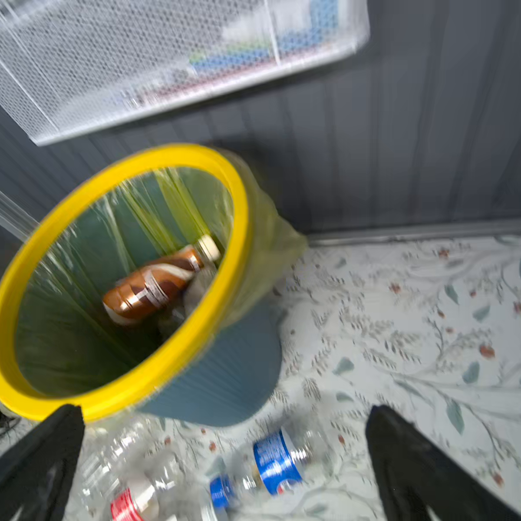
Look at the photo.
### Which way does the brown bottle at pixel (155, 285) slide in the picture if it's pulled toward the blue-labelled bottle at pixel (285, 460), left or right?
right

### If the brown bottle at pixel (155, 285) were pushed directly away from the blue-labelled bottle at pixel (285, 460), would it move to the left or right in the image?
left

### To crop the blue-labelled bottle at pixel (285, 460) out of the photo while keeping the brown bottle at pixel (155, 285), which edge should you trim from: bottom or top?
bottom

